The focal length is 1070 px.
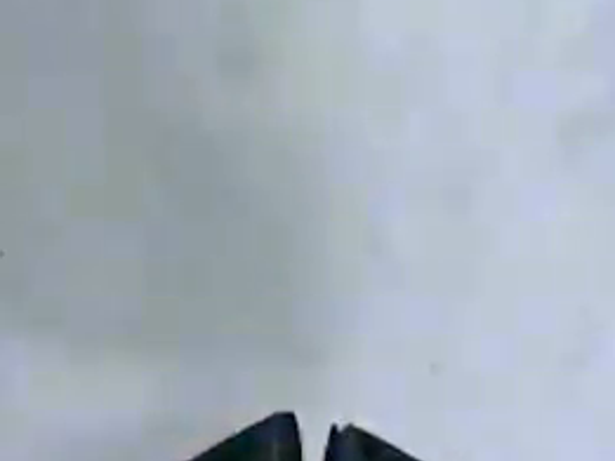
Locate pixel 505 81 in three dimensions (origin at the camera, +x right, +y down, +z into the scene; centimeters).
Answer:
(2.3, -1.7, 12.4)

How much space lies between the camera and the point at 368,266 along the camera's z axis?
0.13 metres

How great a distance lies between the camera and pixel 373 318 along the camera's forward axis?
0.14m

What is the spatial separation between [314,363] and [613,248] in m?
0.04

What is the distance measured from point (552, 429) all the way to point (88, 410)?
0.06 metres

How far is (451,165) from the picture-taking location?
12.7 centimetres

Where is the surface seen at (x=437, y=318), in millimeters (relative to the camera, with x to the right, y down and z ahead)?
(16, 11, 134)

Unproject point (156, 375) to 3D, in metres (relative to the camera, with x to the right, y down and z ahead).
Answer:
(-0.020, 0.019, 0.140)

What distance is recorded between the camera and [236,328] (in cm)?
13.6

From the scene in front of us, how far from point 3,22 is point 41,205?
2.2 centimetres

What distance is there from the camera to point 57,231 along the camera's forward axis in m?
0.13

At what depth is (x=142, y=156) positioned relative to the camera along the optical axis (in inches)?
5.10

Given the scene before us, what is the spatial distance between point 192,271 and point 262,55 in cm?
2.9

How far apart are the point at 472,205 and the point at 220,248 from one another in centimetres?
3.1

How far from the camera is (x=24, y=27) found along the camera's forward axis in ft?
0.41

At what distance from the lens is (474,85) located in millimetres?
124

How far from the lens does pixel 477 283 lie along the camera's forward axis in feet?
0.43
